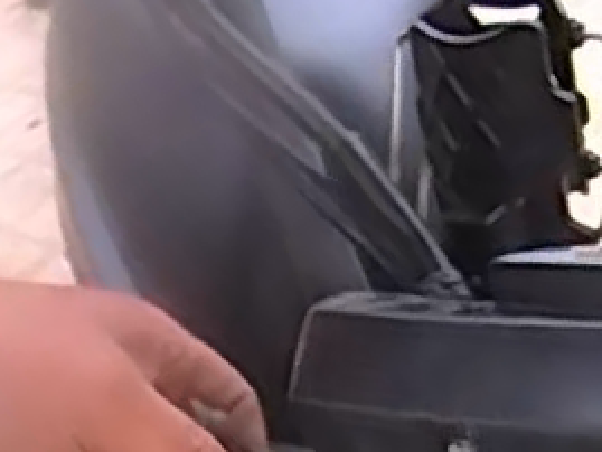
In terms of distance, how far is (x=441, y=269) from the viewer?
427 millimetres

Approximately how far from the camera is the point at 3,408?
339mm

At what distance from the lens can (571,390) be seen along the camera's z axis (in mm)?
322

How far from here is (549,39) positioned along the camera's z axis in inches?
17.90

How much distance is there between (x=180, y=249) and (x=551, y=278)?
169 mm

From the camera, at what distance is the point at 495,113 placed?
460mm

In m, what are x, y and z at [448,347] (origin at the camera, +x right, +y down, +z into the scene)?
(0.037, 0.031, 0.341)

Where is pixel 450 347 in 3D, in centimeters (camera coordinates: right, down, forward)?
(3.8, 3.1, 34.0)

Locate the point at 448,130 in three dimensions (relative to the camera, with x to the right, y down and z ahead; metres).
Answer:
(0.051, -0.032, 0.471)

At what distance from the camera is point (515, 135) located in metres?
0.462

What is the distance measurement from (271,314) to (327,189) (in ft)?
0.173

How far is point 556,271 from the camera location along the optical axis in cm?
34.6

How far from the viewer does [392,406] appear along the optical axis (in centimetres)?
34.1

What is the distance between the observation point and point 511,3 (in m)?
0.474
